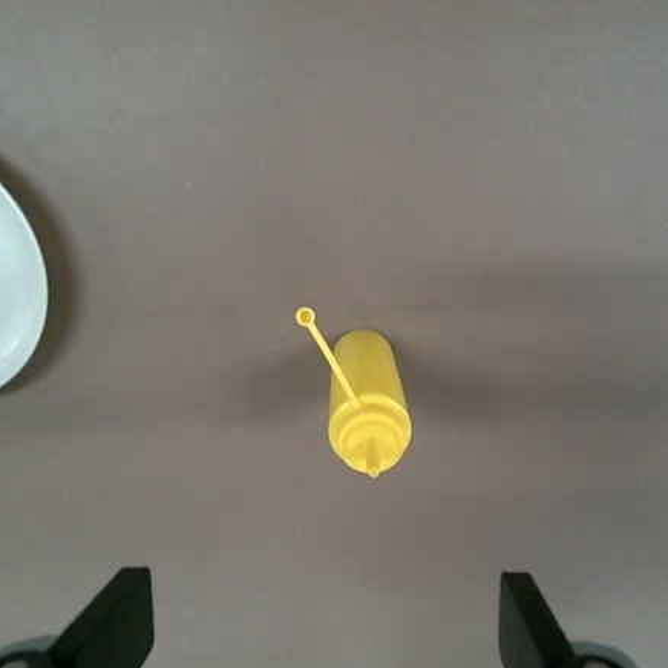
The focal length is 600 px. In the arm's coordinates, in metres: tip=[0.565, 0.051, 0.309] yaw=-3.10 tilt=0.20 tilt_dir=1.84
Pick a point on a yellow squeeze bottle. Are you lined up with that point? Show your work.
Yellow squeeze bottle: pixel (368, 405)
Spot straight below the gripper: (332, 324)
Offset right in the picture: about 0.019 m
Offset up in the picture: about -0.014 m
Picture right, in the arm's axes = (cos(yaw), sin(yaw)) = (cos(-3.10), sin(-3.10)) = (-0.999, -0.042)
Picture up, in the arm's axes = (-sin(yaw), cos(yaw)) = (0.042, -0.999)
Move = offset right * picture right + offset up * picture up = 0.019 * (-0.999, -0.042) + (-0.014) * (0.042, -0.999) = (-0.020, 0.013) m
Goal = tip + move = (0.565, 0.051) + (-0.020, 0.013) = (0.545, 0.064) m
Distance to move = sqrt((-0.020)^2 + 0.013^2) = 0.024 m
Lined up (within 0.02 m)? 0.024 >= 0.02, so no
